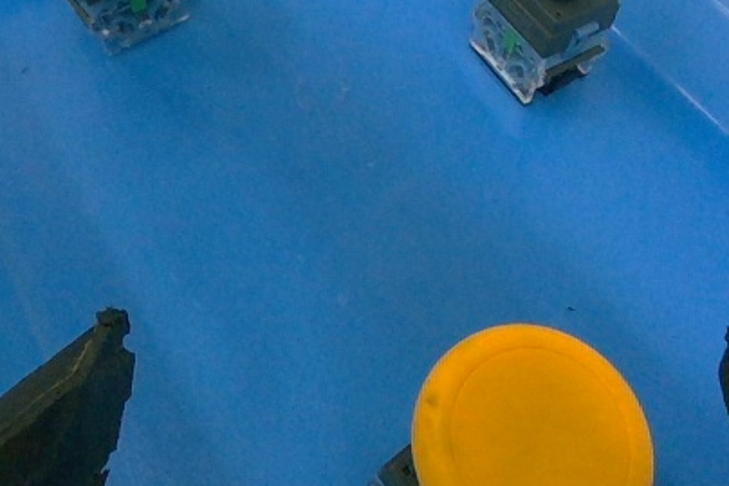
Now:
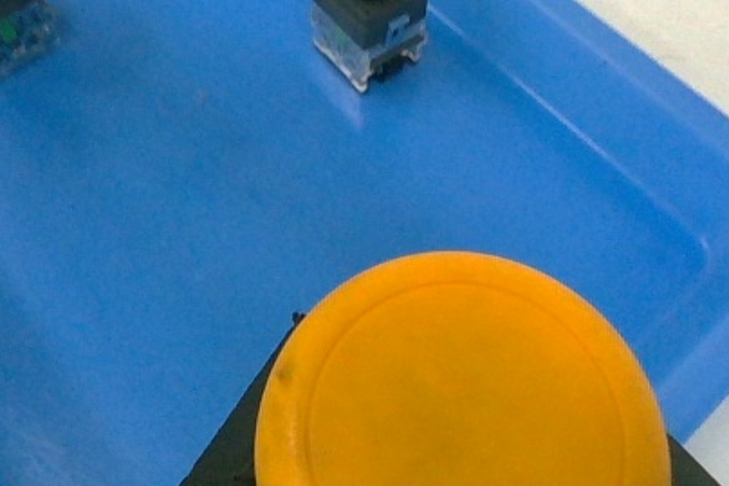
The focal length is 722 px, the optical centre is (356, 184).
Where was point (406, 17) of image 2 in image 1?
[595, 24]
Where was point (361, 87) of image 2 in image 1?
[525, 99]
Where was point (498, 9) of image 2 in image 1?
[688, 26]
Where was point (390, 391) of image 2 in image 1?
moved
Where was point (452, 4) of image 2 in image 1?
[629, 15]
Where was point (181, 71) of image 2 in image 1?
[320, 61]
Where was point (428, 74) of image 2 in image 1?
[599, 93]
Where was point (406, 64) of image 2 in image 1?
[576, 78]
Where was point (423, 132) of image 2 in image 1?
[592, 157]
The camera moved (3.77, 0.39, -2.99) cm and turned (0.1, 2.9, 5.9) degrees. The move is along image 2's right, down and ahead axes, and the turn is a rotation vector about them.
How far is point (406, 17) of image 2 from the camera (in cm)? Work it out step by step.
Same point in image 1: (595, 24)
Lens distortion: small
Corrected for the turn = (595, 24) rotated by (-0.1, -2.9, -5.9) degrees = (538, 6)
Parallax in x = 538 − 406 = 132 px
Pixels from centre = 538 − 356 = 182 px
Depth = (focal length × move right − pixels from centre × move ahead) / parallax = (722 × 3.77 − 182 × (-2.99)) / 132 = (2721.94 − (-544.18)) / 132 = 3266.12 / 132 = 24.7 cm
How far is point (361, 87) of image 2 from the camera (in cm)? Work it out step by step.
Same point in image 1: (525, 99)
Lens distortion: small
Corrected for the turn = (525, 99) rotated by (-0.1, -2.9, -5.9) degrees = (477, 86)
Parallax in x = 477 − 361 = 116 px
Pixels from centre = 477 − 356 = 121 px
Depth = (focal length × move right − pixels from centre × move ahead) / parallax = (722 × 3.77 − 121 × (-2.99)) / 116 = (2721.94 − (-361.79)) / 116 = 3083.73 / 116 = 26.6 cm
